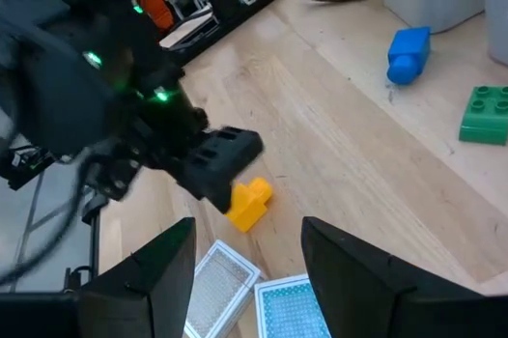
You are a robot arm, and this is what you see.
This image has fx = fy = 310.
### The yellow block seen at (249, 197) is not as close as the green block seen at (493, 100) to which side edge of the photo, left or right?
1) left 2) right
2) right

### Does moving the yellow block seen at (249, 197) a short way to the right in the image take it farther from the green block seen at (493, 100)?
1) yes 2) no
2) no

